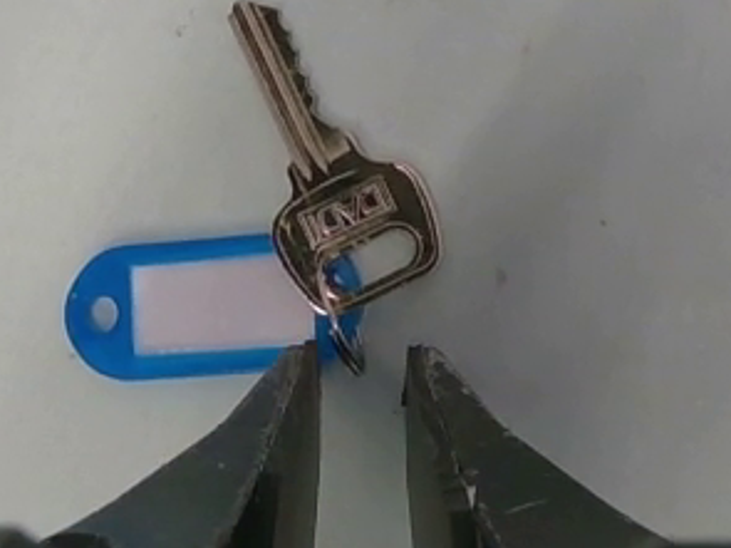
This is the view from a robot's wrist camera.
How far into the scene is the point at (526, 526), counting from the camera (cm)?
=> approx. 8.2 cm
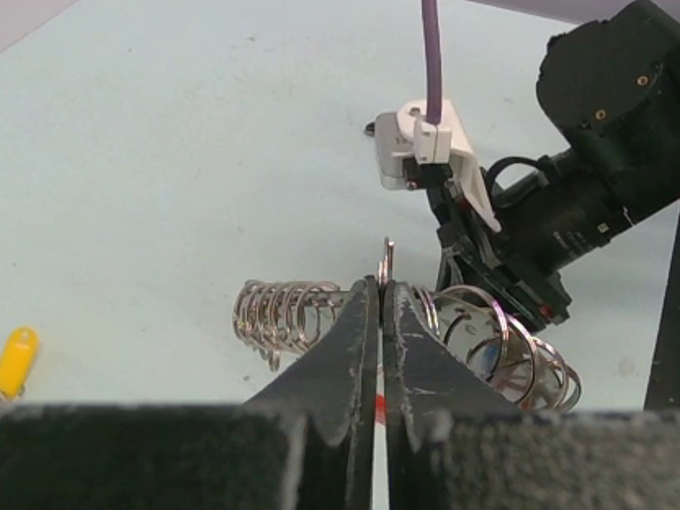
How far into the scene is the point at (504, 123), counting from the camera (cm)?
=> approx. 58.6 cm
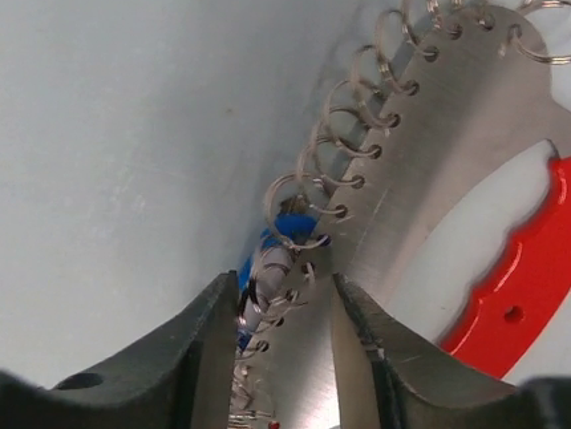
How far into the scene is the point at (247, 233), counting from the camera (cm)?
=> approx. 16.1 cm
